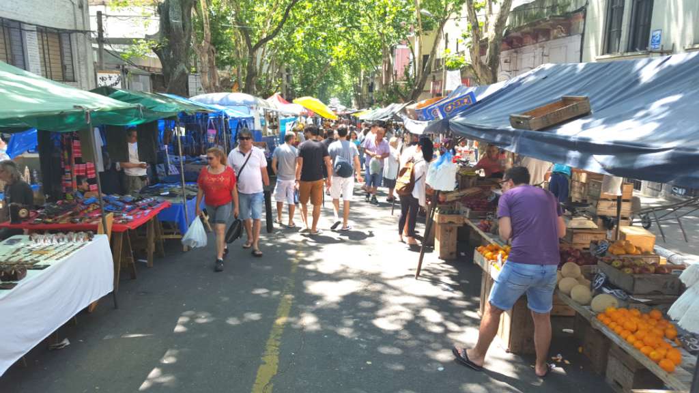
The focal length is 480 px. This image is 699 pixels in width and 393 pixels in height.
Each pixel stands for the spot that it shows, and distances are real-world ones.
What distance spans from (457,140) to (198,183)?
4.15 meters

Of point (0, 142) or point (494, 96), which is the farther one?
point (0, 142)

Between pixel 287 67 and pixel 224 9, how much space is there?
2926 cm

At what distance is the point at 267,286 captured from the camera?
6.43 meters

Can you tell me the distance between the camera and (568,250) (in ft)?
17.1

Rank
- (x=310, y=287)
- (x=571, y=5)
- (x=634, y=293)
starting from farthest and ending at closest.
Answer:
1. (x=571, y=5)
2. (x=310, y=287)
3. (x=634, y=293)

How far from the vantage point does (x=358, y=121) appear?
45750 millimetres

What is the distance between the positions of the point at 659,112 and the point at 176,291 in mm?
5643

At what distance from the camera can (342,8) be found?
24891 mm

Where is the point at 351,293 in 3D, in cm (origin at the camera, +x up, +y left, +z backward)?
(-127, -3, -622)

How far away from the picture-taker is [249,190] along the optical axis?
7613mm

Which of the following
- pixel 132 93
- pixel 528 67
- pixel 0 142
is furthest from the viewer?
pixel 528 67

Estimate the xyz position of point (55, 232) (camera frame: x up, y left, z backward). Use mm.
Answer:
(-452, 3709, -6016)

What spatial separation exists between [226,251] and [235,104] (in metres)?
7.29

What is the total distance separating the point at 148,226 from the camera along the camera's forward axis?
7.25 meters

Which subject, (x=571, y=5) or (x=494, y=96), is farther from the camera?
(x=571, y=5)

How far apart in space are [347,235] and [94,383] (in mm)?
5644

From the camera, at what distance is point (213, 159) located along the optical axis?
21.9 feet

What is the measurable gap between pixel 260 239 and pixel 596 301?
5.93 m

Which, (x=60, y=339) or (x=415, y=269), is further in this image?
(x=415, y=269)

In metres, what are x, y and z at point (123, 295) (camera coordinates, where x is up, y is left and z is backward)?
(-1.27, 2.90, -6.12)

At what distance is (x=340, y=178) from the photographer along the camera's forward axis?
955 centimetres

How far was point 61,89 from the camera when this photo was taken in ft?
18.5
